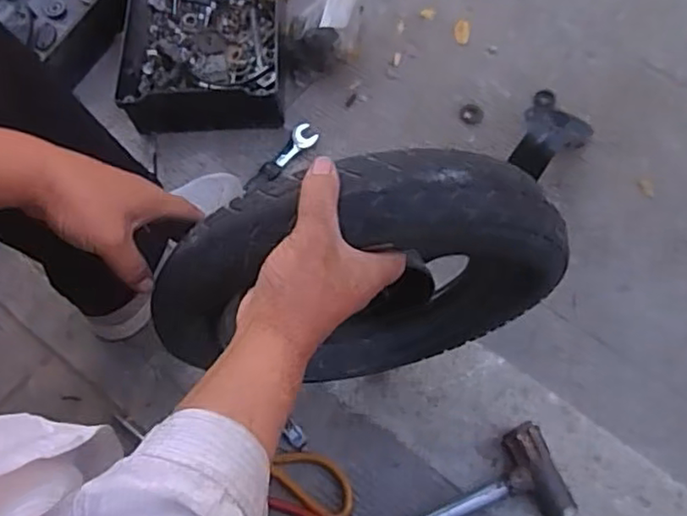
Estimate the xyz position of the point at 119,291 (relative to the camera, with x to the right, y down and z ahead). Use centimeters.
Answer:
(-24.9, 3.7, 70.3)

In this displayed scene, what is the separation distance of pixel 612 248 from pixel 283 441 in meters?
0.47

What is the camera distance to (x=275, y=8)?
3.154ft

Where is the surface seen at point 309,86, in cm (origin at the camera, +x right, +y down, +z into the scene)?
(-5.0, -24.7, 91.7)

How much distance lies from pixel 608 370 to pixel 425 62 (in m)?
0.50

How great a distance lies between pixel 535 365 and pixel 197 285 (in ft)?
1.45

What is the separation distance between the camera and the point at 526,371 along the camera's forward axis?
2.400ft

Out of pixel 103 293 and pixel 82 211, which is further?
pixel 103 293

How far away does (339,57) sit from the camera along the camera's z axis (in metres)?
0.89

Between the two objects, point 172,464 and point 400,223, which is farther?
point 400,223

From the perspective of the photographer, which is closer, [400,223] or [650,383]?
[400,223]

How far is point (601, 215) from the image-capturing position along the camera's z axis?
813 millimetres

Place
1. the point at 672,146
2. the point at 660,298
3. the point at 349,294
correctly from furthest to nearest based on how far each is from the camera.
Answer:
the point at 672,146, the point at 660,298, the point at 349,294

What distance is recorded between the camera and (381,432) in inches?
28.07

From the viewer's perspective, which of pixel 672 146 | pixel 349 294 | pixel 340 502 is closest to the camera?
pixel 349 294

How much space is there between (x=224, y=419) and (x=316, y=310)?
84mm

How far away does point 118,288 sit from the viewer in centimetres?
70.1

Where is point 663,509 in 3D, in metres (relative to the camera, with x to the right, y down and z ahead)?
(0.334, 0.263, 0.660)

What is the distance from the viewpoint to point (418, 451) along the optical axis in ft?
2.30

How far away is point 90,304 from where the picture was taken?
0.70 metres

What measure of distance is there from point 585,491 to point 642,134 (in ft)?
1.58

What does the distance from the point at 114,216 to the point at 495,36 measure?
2.315 feet

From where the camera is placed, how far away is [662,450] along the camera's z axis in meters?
0.70
